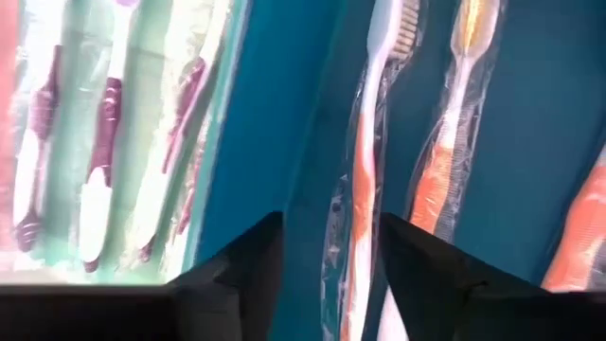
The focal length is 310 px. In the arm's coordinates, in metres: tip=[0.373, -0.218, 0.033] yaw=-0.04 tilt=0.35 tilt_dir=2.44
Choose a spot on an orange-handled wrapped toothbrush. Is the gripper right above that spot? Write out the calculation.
Orange-handled wrapped toothbrush: at (365, 180)
Spot straight below the gripper: (345, 202)
Offset right in the image ≈ 0.009 m
Offset up in the image ≈ 0.012 m
Image right, in the arm's axes = (cos(yaw), sin(yaw)) = (cos(-0.04), sin(-0.04)) = (0.999, -0.040)
Image up, in the arm's axes = (-sin(yaw), cos(yaw)) = (0.040, 0.999)
Move = offset right × image right + offset up × image up = 0.009 × (0.999, -0.040) + 0.012 × (0.040, 0.999) = (0.009, 0.012) m
Goal = tip + move = (0.373, -0.218) + (0.009, 0.012) = (0.382, -0.206) m
Length of the move = √(0.009² + 0.012²) = 0.015 m
Lined up (within 0.02 m)? 0.015 < 0.02, so yes
